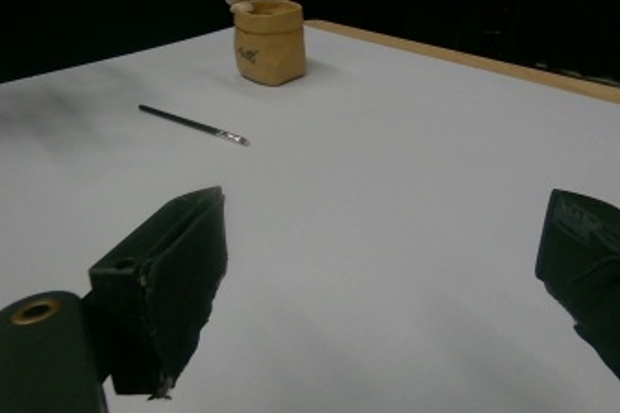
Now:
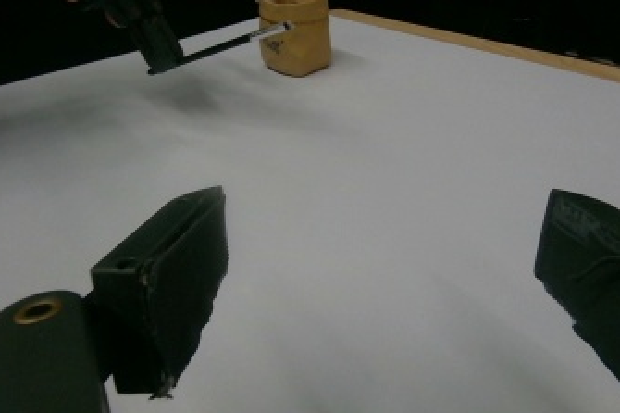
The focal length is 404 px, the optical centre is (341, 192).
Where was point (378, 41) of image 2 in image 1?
[352, 52]
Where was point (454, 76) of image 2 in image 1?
[425, 87]
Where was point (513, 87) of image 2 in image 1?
[482, 98]
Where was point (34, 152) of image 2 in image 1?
[0, 161]
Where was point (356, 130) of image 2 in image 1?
[330, 139]
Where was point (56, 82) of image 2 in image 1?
[24, 89]
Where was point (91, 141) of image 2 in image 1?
[61, 150]
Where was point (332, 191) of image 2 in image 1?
[305, 198]
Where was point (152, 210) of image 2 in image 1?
[124, 218]
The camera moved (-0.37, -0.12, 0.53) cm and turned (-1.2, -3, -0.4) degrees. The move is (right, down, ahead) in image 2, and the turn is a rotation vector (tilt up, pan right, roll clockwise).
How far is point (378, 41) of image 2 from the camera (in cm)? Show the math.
Same point in image 1: (352, 52)
Lens distortion: small
With the camera's turn undone = (352, 52) rotated by (1.2, 3, 0.4) degrees = (374, 42)
Shift in x = 374 − 378 = -4 px, too small to triangulate
Depth by eye ≈ 52.3 cm
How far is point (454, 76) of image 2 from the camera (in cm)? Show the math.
Same point in image 1: (425, 87)
Lens distortion: small
With the camera's turn undone = (425, 87) rotated by (1.2, 3, 0.4) degrees = (449, 77)
Shift in x = 449 − 454 = -5 px, too small to triangulate
Depth by eye ≈ 42.1 cm
